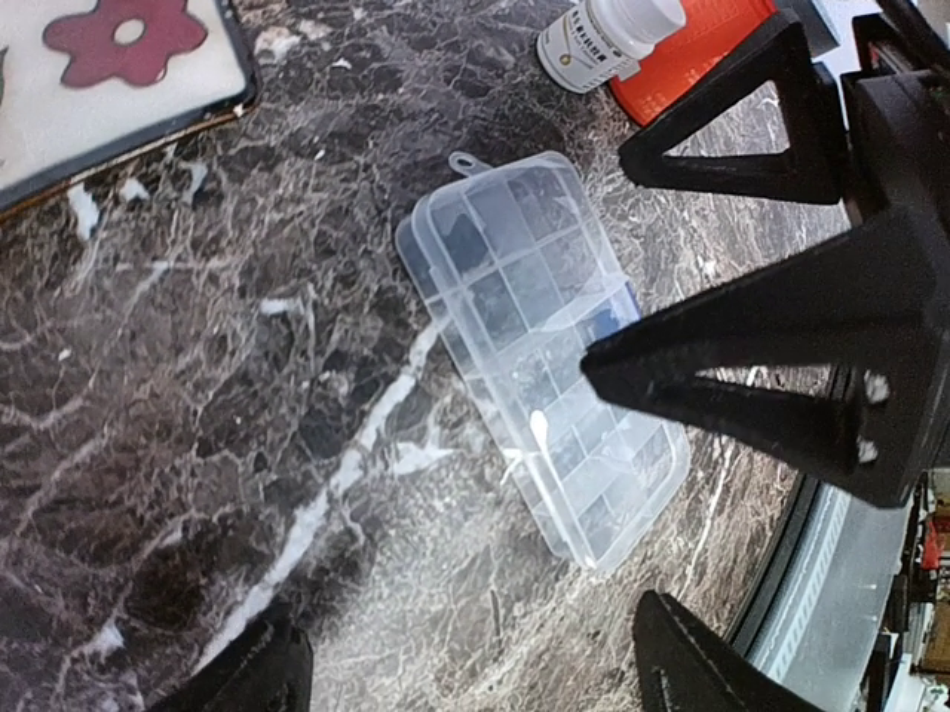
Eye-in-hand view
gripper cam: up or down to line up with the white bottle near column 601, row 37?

Up.

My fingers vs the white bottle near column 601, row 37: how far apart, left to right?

Right 5 cm.

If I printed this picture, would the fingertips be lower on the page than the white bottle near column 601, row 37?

Yes.

